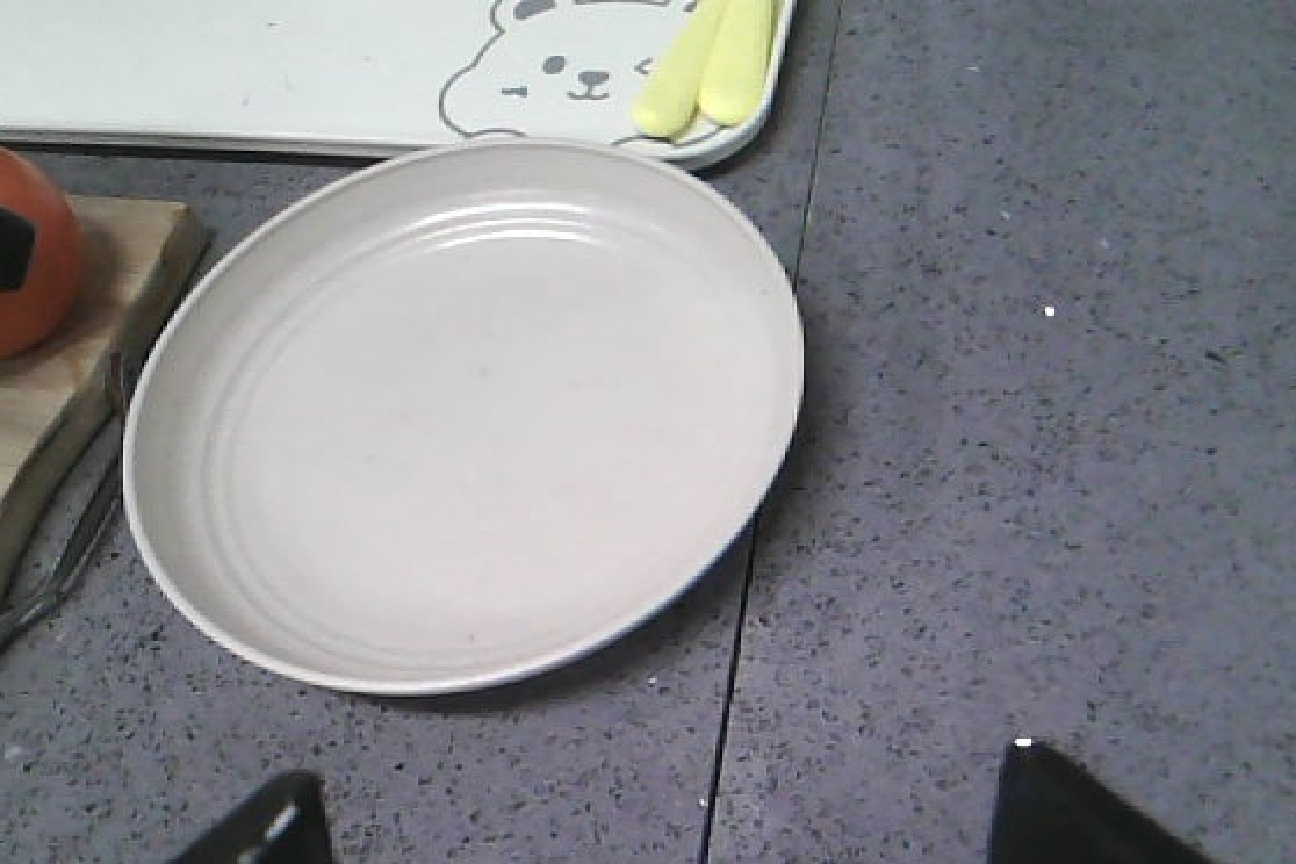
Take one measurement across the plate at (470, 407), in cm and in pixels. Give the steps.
Physical size ≈ 19.0 cm
Edges: (151, 572), (776, 260)
Apparent size = sqrt((776 - 151)^2 + (572 - 260)^2) = 699 px
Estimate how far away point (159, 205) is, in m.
0.398
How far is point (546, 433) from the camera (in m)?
0.338
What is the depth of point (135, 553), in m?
0.339
